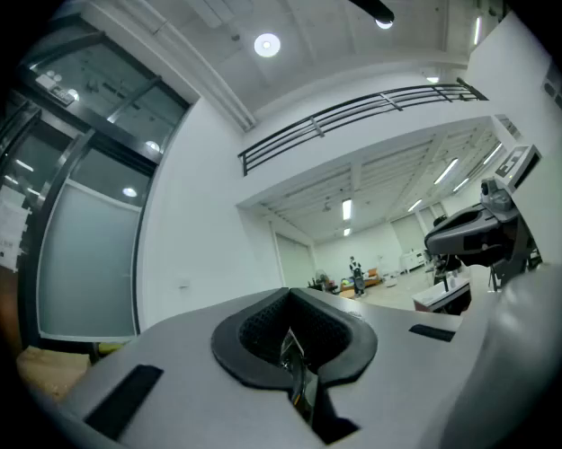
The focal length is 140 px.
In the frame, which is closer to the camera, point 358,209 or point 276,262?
point 276,262

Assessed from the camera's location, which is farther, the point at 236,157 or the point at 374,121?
the point at 236,157

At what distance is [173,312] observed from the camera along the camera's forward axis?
2.799ft

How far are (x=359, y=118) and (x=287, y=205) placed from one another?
2288 millimetres

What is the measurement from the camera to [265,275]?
229.7cm

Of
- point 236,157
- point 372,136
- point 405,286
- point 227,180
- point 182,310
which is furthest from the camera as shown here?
point 405,286

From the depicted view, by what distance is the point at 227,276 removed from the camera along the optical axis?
1554 mm

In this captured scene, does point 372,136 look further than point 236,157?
No

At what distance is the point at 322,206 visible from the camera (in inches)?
137.86

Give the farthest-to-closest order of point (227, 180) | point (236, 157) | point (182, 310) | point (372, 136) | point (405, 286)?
point (405, 286) > point (236, 157) > point (227, 180) > point (372, 136) > point (182, 310)

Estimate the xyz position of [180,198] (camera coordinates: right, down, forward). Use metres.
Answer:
(-1.102, -0.276, 1.285)

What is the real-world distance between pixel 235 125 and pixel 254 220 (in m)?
2.63

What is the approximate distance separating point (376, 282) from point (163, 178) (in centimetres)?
729.6

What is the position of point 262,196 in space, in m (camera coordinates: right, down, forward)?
(-0.305, -0.457, 2.151)

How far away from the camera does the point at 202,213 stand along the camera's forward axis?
1.52 metres

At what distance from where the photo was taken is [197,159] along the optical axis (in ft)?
5.43

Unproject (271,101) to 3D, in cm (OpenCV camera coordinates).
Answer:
(-27.5, -311.6, 273.7)

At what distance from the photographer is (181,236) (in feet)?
3.88

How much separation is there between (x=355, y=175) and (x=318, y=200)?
3.617 feet

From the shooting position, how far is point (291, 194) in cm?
272.8

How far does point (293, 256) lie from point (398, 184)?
384.9cm

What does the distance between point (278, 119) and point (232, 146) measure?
1333 millimetres

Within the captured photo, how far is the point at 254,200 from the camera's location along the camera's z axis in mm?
2221
